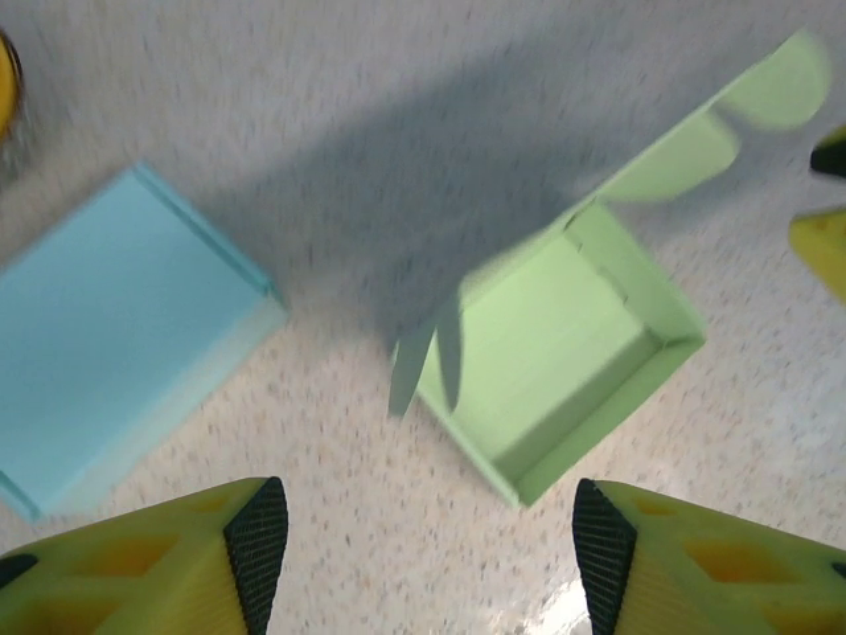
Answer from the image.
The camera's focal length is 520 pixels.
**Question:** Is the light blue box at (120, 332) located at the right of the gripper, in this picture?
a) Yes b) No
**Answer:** b) No

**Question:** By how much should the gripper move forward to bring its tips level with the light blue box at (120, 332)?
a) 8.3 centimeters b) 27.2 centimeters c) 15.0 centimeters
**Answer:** c) 15.0 centimeters

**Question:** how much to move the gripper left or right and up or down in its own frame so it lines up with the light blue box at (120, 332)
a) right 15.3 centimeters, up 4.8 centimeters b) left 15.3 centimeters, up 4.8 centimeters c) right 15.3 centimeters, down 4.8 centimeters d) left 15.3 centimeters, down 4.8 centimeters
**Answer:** d) left 15.3 centimeters, down 4.8 centimeters

